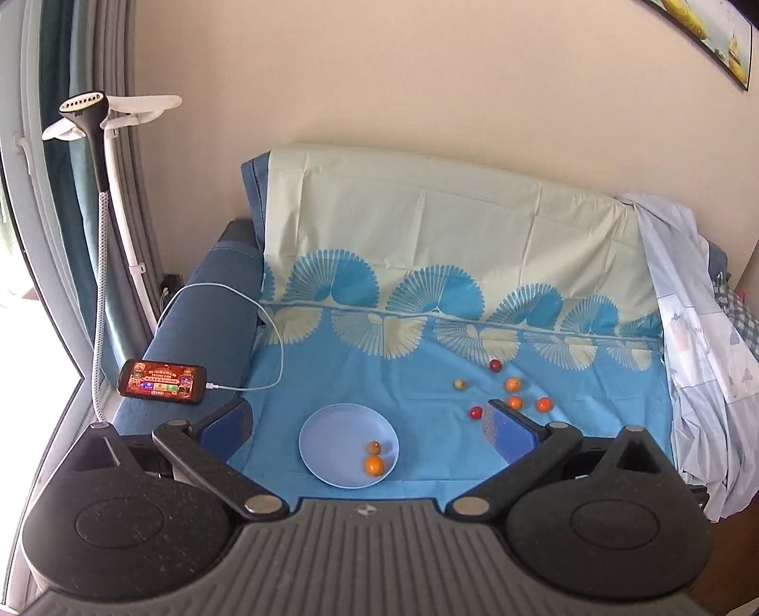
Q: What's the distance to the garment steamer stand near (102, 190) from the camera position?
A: 23.6 inches
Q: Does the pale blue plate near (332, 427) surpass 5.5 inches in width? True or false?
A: true
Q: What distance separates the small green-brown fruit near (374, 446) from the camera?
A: 25.5 inches
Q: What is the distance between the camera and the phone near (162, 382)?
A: 19.9 inches
